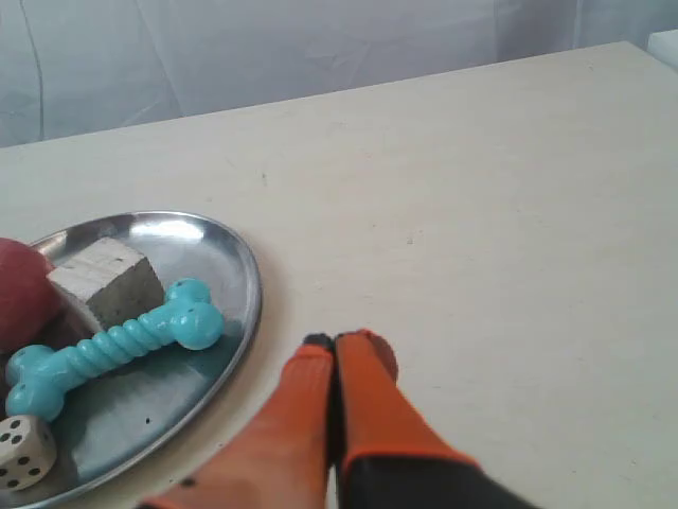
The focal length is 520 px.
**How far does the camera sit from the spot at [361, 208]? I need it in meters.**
0.449 m

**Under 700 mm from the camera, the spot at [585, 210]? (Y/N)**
Y

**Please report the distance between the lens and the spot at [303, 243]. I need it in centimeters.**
42.4 cm

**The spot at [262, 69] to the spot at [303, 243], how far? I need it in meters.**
0.397 m

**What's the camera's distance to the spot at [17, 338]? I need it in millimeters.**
368 mm

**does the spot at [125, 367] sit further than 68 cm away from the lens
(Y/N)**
N

